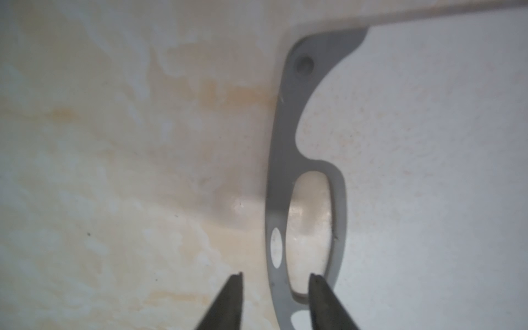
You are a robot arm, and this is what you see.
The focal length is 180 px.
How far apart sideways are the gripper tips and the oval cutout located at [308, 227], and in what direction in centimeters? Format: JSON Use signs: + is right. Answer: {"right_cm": 2.3}
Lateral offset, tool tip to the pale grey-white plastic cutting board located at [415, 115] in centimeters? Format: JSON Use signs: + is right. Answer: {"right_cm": 6.1}
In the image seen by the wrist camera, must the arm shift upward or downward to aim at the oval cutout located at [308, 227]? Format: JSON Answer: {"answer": "up"}
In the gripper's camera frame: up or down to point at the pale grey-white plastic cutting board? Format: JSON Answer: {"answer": "up"}
